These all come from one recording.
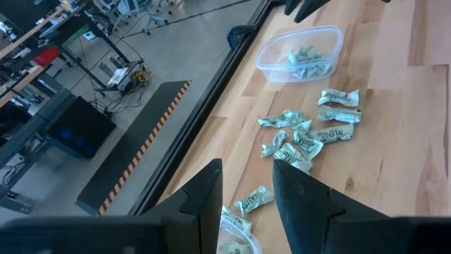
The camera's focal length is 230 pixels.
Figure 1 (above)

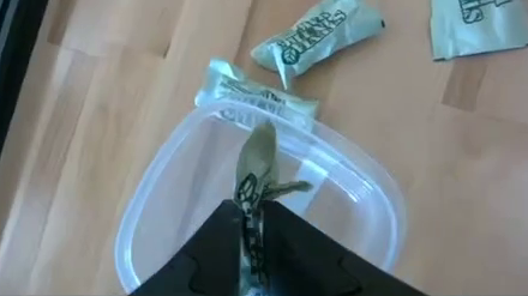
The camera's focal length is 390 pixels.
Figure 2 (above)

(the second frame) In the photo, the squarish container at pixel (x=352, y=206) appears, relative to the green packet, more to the left.
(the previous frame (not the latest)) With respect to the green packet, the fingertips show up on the left side of the frame.
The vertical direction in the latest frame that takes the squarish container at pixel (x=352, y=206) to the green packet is up.
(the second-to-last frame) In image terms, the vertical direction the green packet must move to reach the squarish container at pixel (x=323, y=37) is up.
